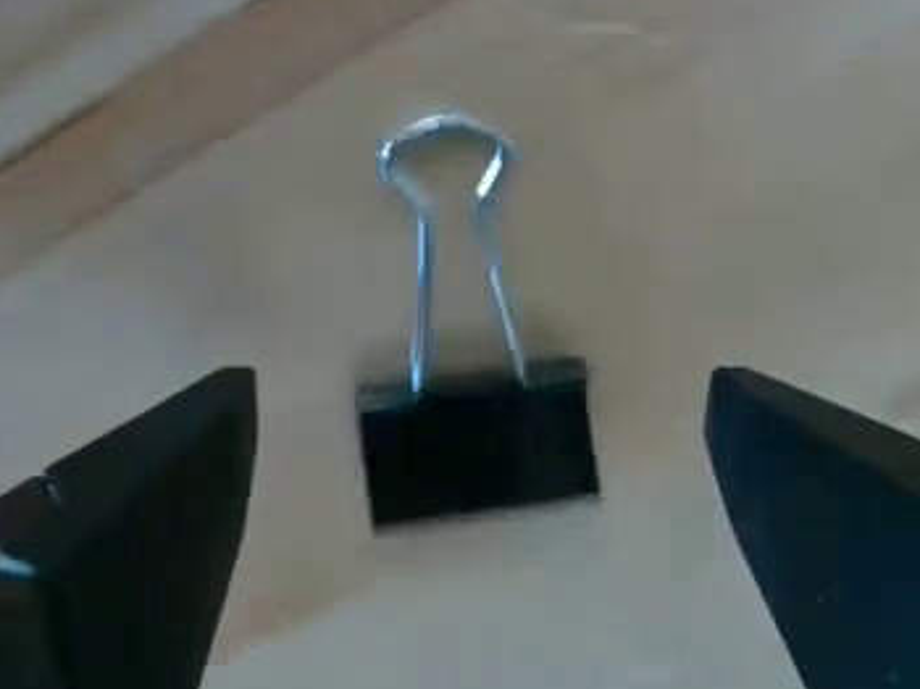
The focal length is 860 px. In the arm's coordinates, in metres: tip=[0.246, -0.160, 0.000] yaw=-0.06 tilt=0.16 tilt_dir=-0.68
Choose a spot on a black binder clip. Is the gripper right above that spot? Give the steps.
Black binder clip: pixel (474, 435)
Where the gripper would land: (474, 331)
Offset right in the picture ≈ 0.000 m
Offset up in the picture ≈ -0.019 m
Picture right, in the arm's axes = (cos(yaw), sin(yaw)) = (cos(-0.06), sin(-0.06)) = (0.998, -0.060)
Picture up, in the arm's axes = (-sin(yaw), cos(yaw)) = (0.060, 0.998)
Move = offset right × picture right + offset up × picture up = 0.000 × (0.998, -0.060) + (-0.019) × (0.060, 0.998) = (-0.001, -0.019) m
Goal = tip + move = (0.246, -0.160) + (-0.001, -0.019) = (0.245, -0.179) m
Length of the move = √((-0.001)² + (-0.019)²) = 0.019 m
Lined up (within 0.02 m)? 0.019 < 0.02, so yes
